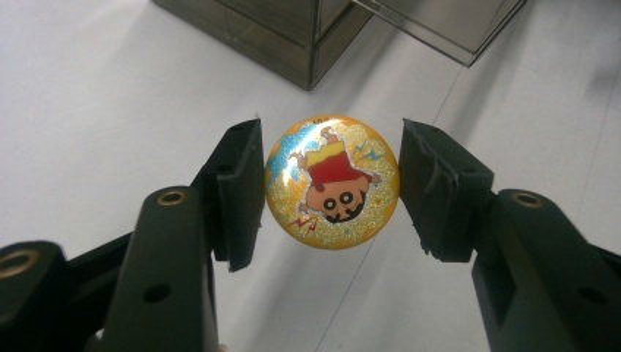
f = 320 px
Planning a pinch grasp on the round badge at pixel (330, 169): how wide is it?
About 3.9 cm, judging by the image.
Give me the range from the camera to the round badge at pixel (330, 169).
Somewhere near 9.3 cm.
